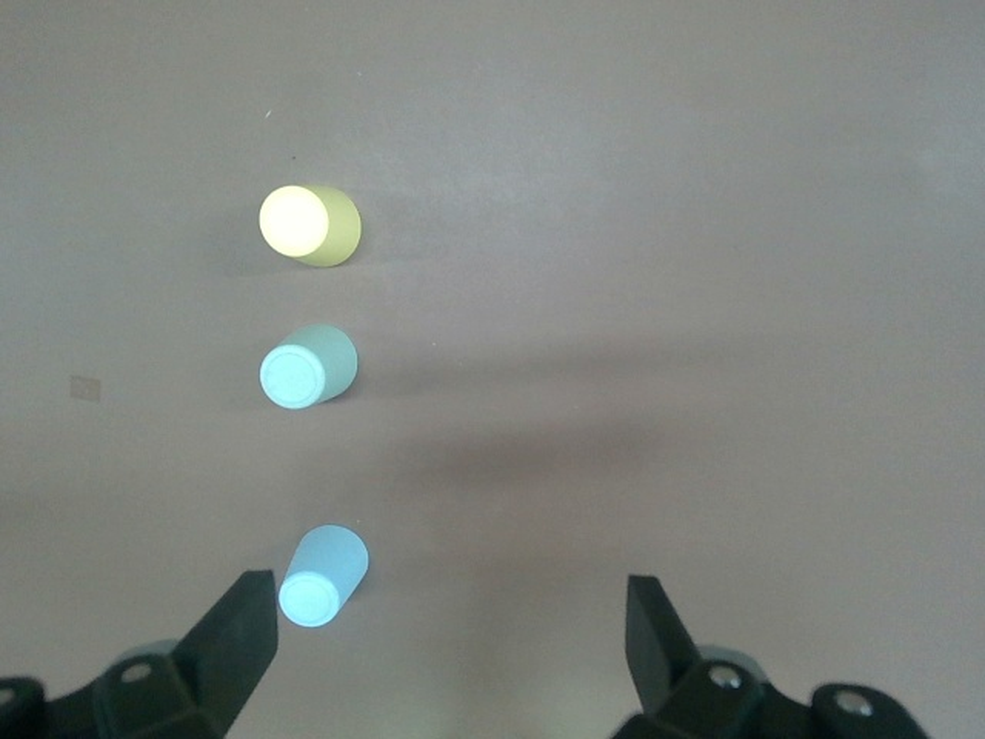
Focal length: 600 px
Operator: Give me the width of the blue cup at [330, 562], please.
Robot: 2.6 in
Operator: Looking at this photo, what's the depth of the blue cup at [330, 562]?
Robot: 22.3 in
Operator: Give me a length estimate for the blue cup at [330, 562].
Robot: 4.0 in
